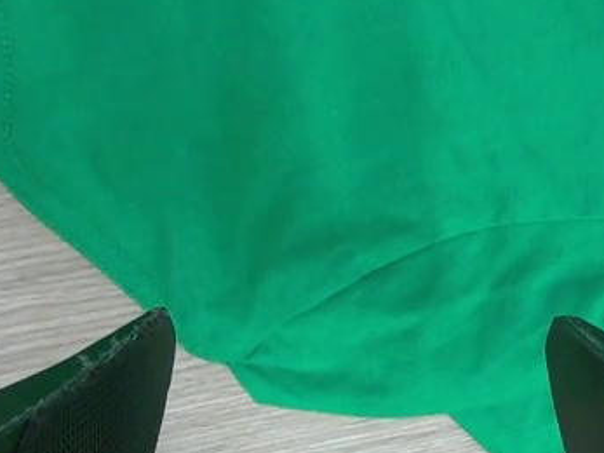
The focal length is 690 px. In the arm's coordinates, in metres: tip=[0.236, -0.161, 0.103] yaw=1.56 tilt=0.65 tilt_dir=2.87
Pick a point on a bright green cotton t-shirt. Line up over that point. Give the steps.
Bright green cotton t-shirt: at (382, 98)
Going straight down, the gripper lands at: (319, 238)
Gap right in the picture ≈ 0.022 m
Gap up in the picture ≈ 0.046 m
Picture right, in the arm's axes = (cos(yaw), sin(yaw)) = (cos(1.56), sin(1.56)) = (0.011, 1.000)
Picture up, in the arm's axes = (-sin(yaw), cos(yaw)) = (-1.000, 0.011)
Move = gap right · picture right + gap up · picture up = 0.022 · (0.011, 1.000) + 0.046 · (-1.000, 0.011) = (-0.046, 0.023) m
Target = tip + move = (0.236, -0.161) + (-0.046, 0.023) = (0.190, -0.138) m
Length of the move = √((-0.046)² + 0.023²) = 0.051 m
Already lined up (within 0.02 m)? 0.051 ≥ 0.02, so no
